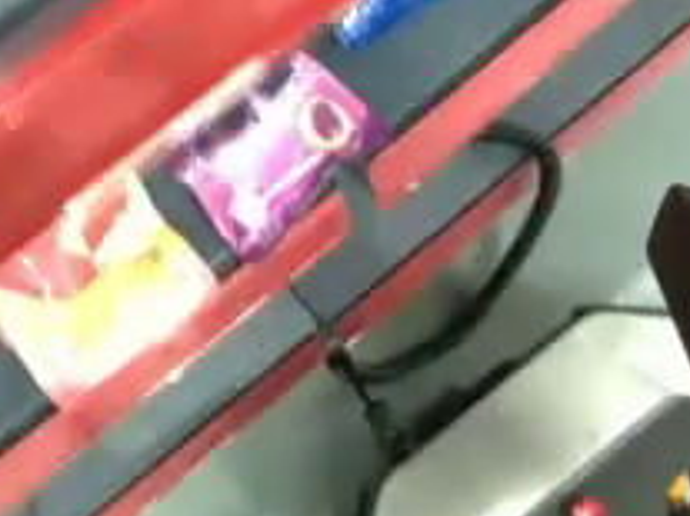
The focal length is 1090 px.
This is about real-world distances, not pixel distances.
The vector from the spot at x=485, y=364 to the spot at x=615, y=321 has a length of 203 mm.
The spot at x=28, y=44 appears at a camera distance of 198 mm.
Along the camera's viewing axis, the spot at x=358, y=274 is 1030 mm out.
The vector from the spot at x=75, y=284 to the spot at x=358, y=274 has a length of 473 mm.
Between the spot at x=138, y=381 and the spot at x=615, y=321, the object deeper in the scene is the spot at x=615, y=321.
